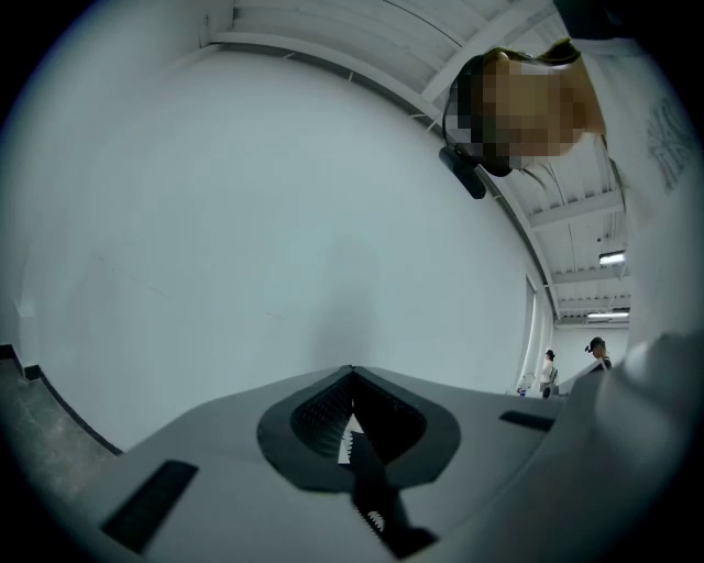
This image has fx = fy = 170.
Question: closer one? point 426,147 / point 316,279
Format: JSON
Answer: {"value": "point 316,279"}

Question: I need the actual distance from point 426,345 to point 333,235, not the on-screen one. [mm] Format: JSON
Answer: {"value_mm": 649}

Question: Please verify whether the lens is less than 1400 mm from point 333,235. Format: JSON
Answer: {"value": true}

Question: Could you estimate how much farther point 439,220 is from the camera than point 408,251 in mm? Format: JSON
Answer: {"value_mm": 129}

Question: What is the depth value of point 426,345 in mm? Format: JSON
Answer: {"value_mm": 726}

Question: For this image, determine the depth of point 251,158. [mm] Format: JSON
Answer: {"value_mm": 506}

